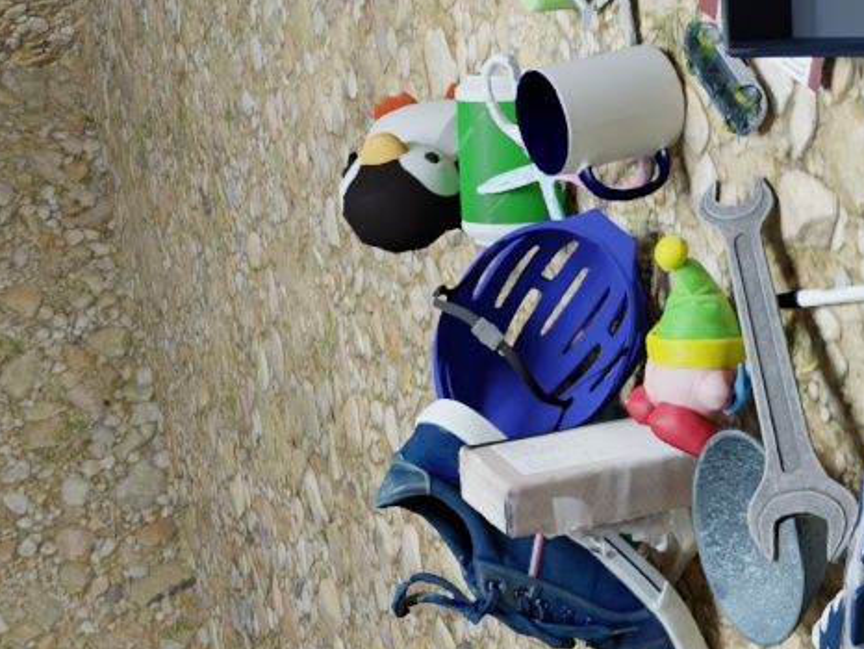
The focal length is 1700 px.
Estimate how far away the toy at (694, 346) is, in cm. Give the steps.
Edges: (685, 240), (650, 429)
Real size parallel to the image plane ~ 13.1 cm
Size in the image = sqrt((685 - 650)**2 + (429 - 240)**2) = 192 px
Depth = focal length * real size / size in the image = 1700 * 13.1 / 192 = 116.0 cm
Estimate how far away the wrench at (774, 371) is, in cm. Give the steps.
Edges: (766, 181), (828, 558)
Real size parallel to the image plane ~ 23.9 cm
Size in the image = sqrt((828 - 766)**2 + (558 - 181)**2) = 382 px
Depth = focal length * real size / size in the image = 1700 * 23.9 / 382 = 106.4 cm
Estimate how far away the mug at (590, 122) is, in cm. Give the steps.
Edges: (515, 120), (686, 119)
Real size parallel to the image plane ~ 12.3 cm
Size in the image = sqrt((686 - 515)**2 + (120 - 119)**2) = 171 px
Depth = focal length * real size / size in the image = 1700 * 12.3 / 171 = 122.3 cm
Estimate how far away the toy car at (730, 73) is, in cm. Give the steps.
Edges: (688, 22), (759, 128)
Real size parallel to the image plane ~ 8.5 cm
Size in the image = sqrt((759 - 688)**2 + (128 - 22)**2) = 128 px
Depth = focal length * real size / size in the image = 1700 * 8.5 / 128 = 112.9 cm
